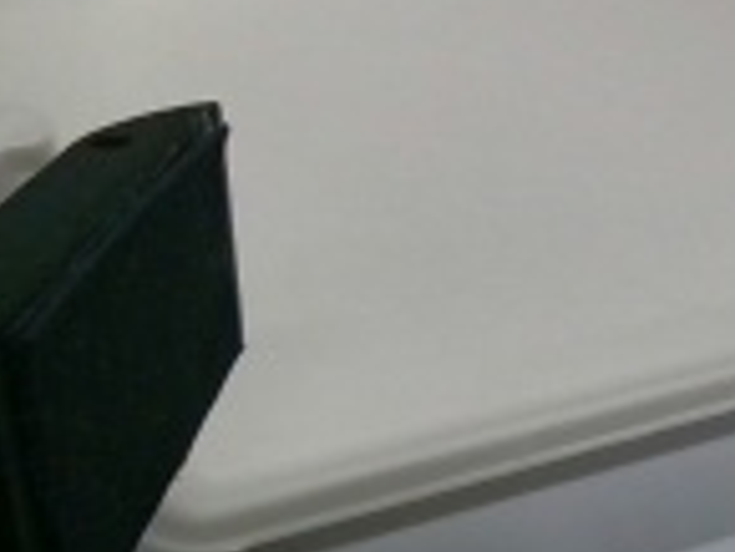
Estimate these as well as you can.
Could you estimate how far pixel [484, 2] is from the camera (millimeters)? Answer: 280 mm
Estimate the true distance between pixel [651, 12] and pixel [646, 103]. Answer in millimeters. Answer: 41 mm
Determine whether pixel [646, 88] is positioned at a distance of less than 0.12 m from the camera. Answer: no
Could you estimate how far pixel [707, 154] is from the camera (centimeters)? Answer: 24.1 cm
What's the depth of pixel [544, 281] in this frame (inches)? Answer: 8.4 in
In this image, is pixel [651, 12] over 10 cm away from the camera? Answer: yes
